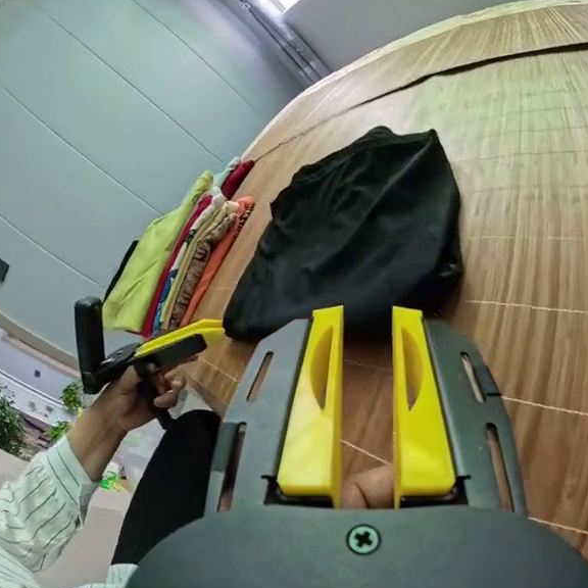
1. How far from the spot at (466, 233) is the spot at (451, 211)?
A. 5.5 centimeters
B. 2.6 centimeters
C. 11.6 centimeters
B. 2.6 centimeters
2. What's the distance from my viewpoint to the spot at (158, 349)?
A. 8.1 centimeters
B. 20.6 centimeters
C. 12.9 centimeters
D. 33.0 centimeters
D. 33.0 centimeters
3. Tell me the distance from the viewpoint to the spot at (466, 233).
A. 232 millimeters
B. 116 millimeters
A. 232 millimeters
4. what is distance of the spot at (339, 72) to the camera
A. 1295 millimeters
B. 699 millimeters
A. 1295 millimeters
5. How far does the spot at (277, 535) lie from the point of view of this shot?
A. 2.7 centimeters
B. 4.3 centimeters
B. 4.3 centimeters
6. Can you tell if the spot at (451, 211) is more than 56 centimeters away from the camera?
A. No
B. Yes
A. No
